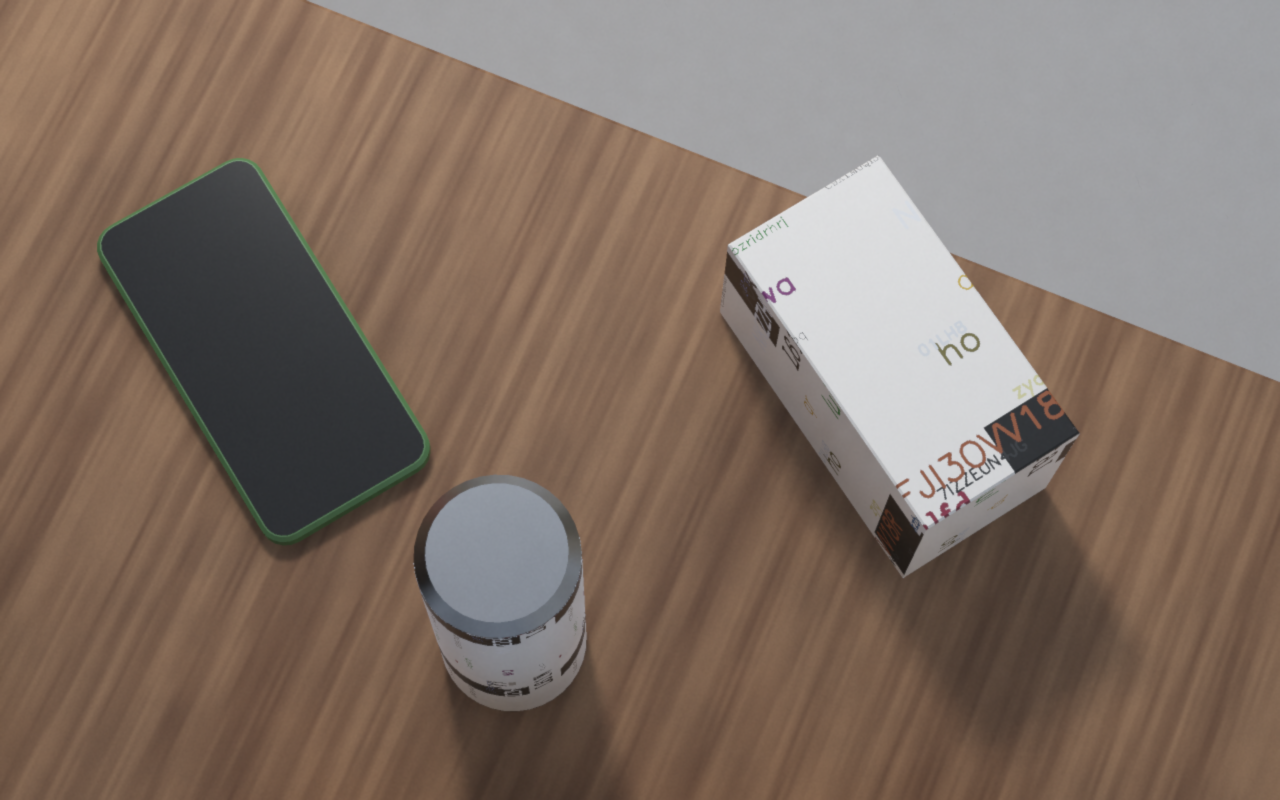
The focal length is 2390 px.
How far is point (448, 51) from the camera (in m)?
1.756
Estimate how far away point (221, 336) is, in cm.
90.5
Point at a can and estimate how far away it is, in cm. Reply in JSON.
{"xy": [504, 590], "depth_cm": 74.7}
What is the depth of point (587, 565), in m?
0.888
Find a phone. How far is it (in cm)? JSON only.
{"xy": [263, 351], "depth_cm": 90.3}
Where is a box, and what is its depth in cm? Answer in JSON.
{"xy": [893, 365], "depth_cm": 83.8}
